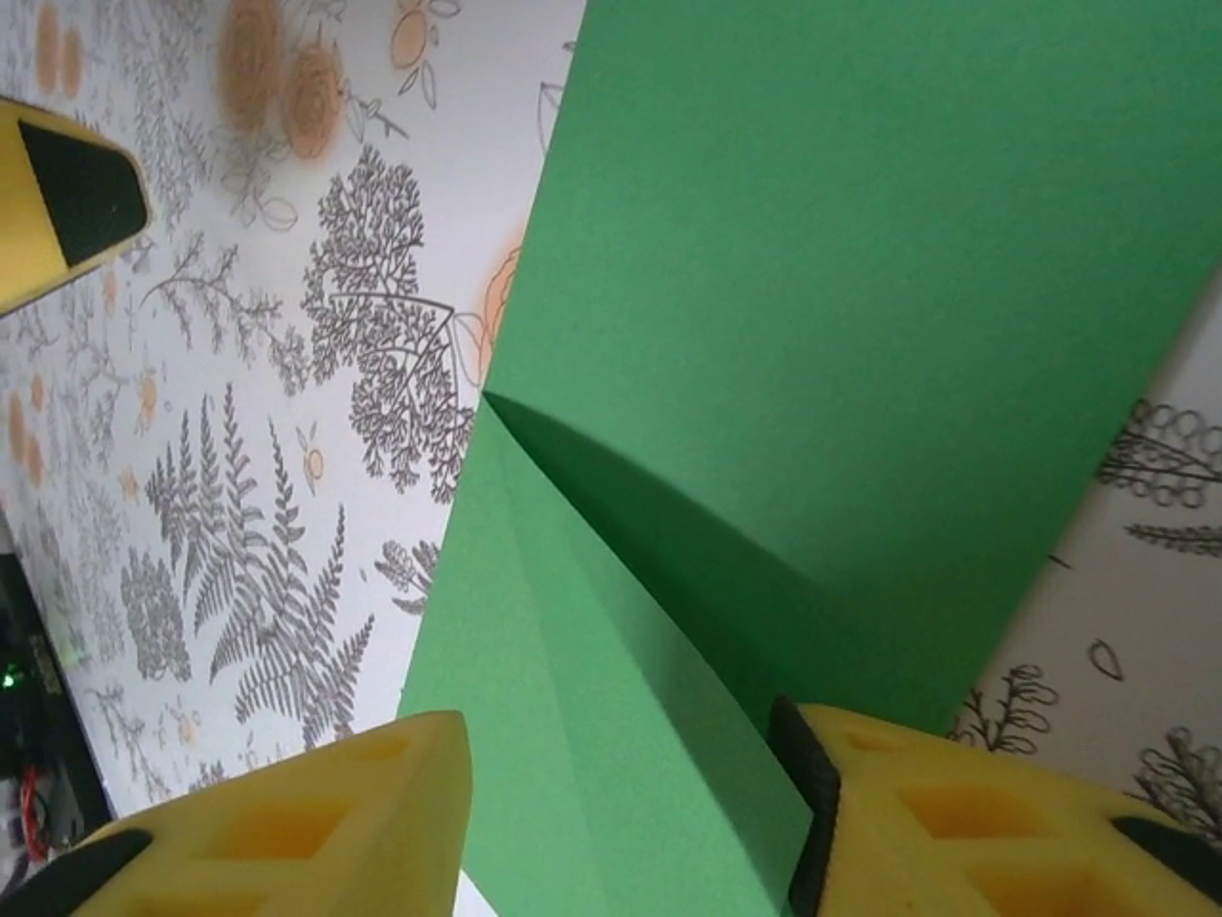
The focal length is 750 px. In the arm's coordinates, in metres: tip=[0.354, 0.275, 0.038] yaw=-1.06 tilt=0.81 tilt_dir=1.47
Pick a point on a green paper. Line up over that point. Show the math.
Green paper: pixel (867, 258)
Going straight down, the gripper lands at: (695, 709)
Gap right in the picture ~ 0.023 m
Gap up in the picture ~ 0.061 m
Picture right, in the arm's axes = (cos(yaw), sin(yaw)) = (cos(-1.06), sin(-1.06)) = (0.489, -0.872)
Picture up, in the arm's axes = (-sin(yaw), cos(yaw)) = (0.872, 0.489)
Move = gap right * picture right + gap up * picture up = 0.023 * (0.489, -0.872) + 0.061 * (0.872, 0.489) = (0.064, 0.010) m
Goal = tip + move = (0.354, 0.275) + (0.064, 0.010) = (0.418, 0.285) m
Distance to move = sqrt(0.064**2 + 0.010**2) = 0.065 m
Lined up before the move (within 0.02 m)? 0.065 >= 0.02, so no
